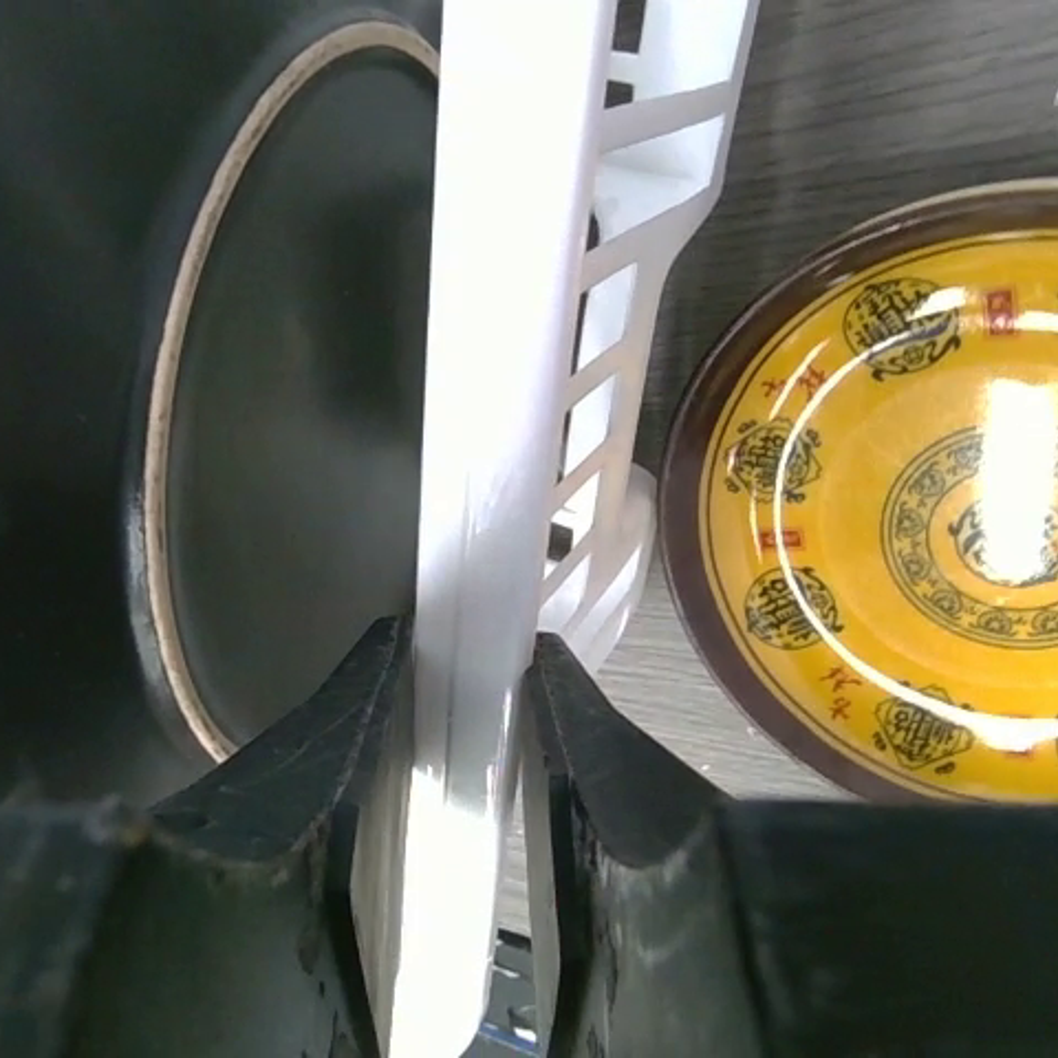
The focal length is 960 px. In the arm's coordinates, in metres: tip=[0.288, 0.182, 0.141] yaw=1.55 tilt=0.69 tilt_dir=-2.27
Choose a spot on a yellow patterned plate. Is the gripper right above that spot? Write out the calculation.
Yellow patterned plate: pixel (1034, 490)
Where the gripper would land: (708, 437)
Offset right in the image ≈ 0.069 m
Offset up in the image ≈ 0.000 m
Image right, in the arm's axes = (cos(yaw), sin(yaw)) = (cos(1.55), sin(1.55)) = (0.021, 1.000)
Image up, in the arm's axes = (-sin(yaw), cos(yaw)) = (-1.000, 0.021)
Move = offset right · image right + offset up · image up = 0.069 · (0.021, 1.000) + 0.000 · (-1.000, 0.021) = (0.001, 0.069) m
Goal = tip + move = (0.288, 0.182) + (0.001, 0.069) = (0.289, 0.251) m
Length of the move = √(0.001² + 0.069²) = 0.069 m
Lined up (within 0.02 m)? 0.069 ≥ 0.02, so no
